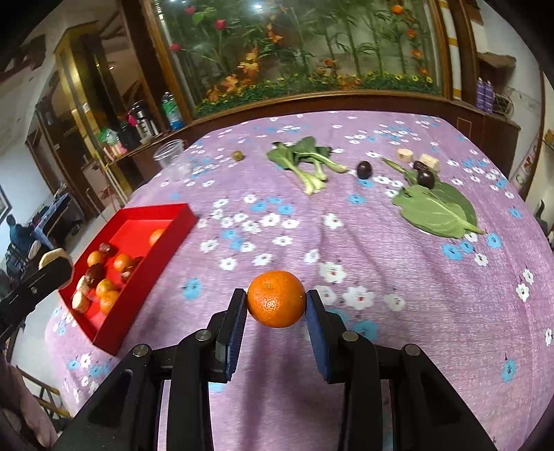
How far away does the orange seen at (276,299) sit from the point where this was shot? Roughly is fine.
11 cm or so.
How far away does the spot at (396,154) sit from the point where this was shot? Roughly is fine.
30 cm or so.
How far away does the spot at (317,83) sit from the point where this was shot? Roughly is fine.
101 cm or so.
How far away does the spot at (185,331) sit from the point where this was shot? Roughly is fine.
18 cm or so.
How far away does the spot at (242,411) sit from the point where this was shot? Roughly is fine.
12 cm or so.
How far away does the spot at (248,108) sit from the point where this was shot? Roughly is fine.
114 cm or so.
